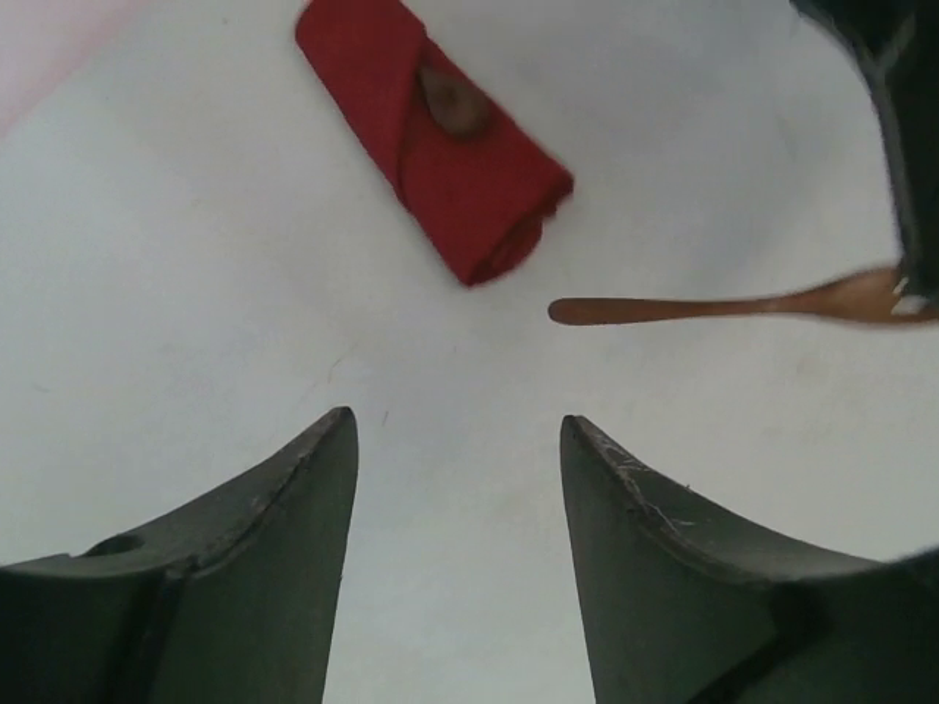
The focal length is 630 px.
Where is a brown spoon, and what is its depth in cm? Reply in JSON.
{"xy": [458, 106], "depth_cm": 39.9}
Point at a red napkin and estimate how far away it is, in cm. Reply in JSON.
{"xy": [480, 187], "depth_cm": 38.3}
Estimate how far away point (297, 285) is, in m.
0.423
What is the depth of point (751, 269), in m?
0.363
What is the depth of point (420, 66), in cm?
41.6
